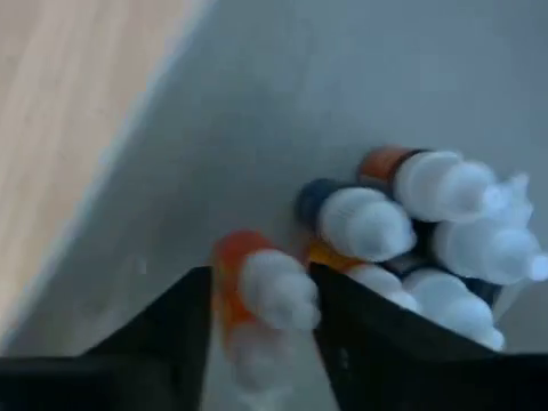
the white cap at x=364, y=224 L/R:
right
